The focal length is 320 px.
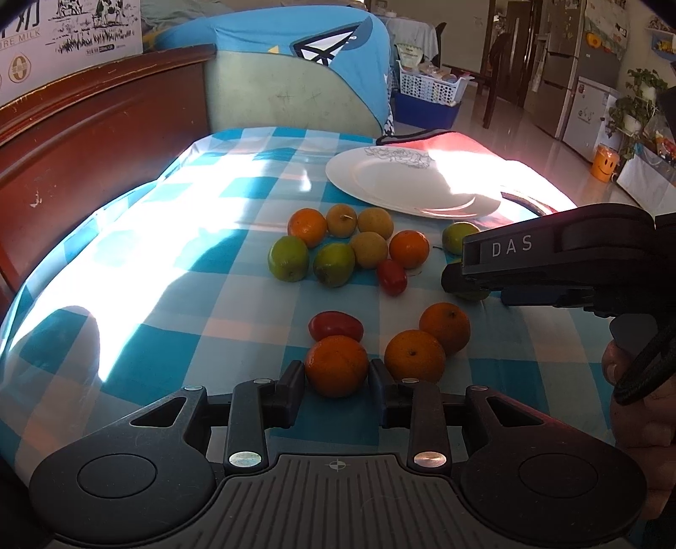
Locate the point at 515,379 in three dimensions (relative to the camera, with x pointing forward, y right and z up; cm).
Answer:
(17.5, 11.4, -5.6)

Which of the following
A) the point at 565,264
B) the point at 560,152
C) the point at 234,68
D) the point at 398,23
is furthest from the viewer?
the point at 560,152

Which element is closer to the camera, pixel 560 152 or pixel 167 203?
pixel 167 203

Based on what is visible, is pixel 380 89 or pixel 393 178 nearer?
pixel 393 178

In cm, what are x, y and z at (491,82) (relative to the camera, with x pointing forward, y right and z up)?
(178.2, 114.7, 157.4)

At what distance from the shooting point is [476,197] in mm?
322

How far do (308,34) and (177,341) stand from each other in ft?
1.598

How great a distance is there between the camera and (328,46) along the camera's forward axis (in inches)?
15.40

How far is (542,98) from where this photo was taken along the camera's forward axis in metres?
2.371

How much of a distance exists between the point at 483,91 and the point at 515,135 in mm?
1888

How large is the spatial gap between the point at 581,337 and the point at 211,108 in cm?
63.6

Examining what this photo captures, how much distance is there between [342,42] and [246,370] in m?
0.492

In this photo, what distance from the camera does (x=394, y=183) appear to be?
0.344m

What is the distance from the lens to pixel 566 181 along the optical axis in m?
1.459

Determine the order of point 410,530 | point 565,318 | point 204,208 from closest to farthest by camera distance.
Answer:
point 410,530
point 565,318
point 204,208

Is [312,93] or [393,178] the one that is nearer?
[393,178]

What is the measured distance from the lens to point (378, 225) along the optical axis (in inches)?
9.90

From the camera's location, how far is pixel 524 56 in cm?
299.4

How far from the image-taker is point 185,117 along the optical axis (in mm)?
403

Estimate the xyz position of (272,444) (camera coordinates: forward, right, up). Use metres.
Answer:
(0.143, -0.034, -0.077)

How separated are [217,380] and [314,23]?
51.8 centimetres

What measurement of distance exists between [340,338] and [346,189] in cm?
19.3

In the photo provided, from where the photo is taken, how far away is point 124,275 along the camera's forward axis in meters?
0.224
